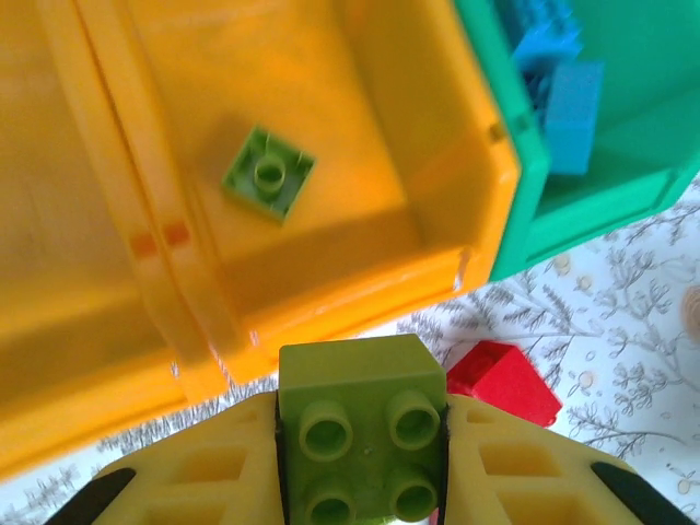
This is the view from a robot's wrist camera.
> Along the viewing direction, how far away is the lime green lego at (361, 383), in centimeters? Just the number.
8.1
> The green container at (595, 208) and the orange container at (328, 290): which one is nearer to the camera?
orange container
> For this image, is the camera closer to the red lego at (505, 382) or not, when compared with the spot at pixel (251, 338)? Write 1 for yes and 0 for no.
0
